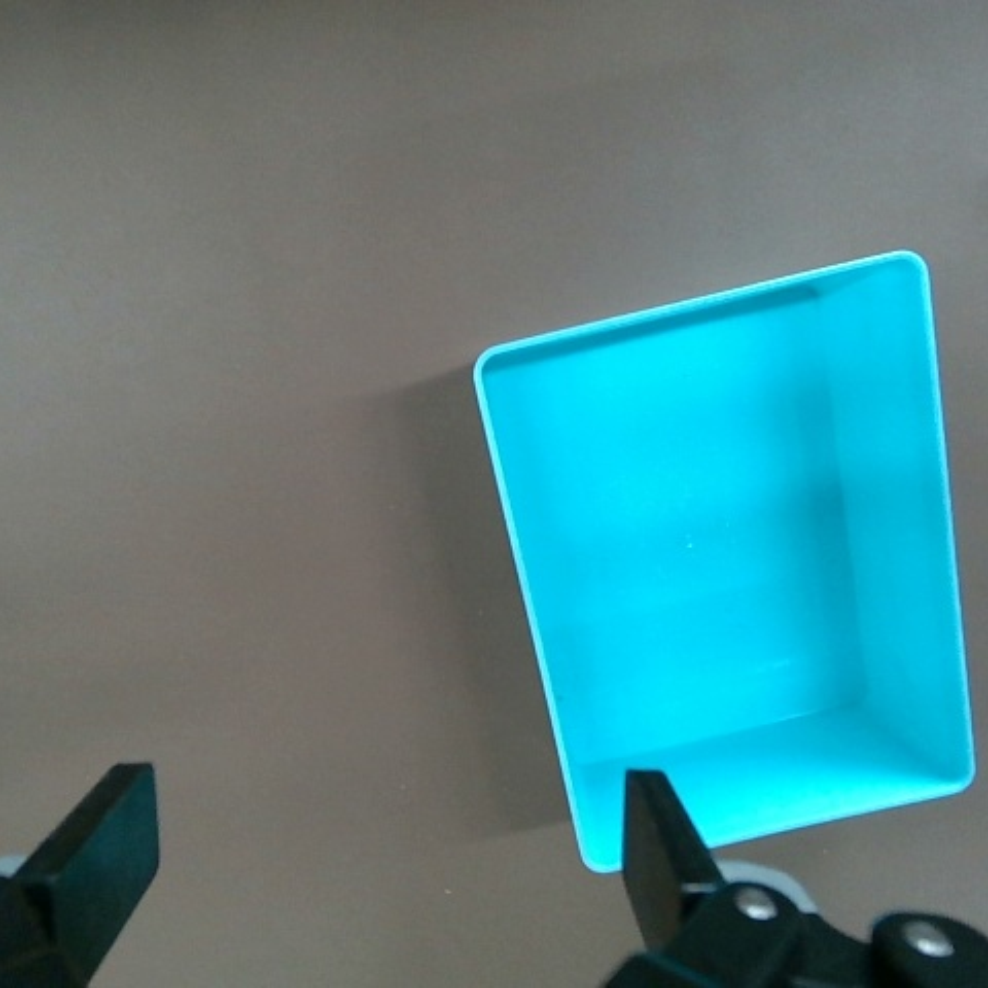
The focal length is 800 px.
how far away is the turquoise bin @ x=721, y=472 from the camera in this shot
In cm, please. Around 52.9 cm.
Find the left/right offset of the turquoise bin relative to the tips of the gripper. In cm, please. 19.5 cm right to line up with the turquoise bin.
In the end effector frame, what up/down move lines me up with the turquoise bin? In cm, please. That's 3.4 cm up, gripper frame.
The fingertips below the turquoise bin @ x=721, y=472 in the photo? Yes.
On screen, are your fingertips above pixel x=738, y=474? No.
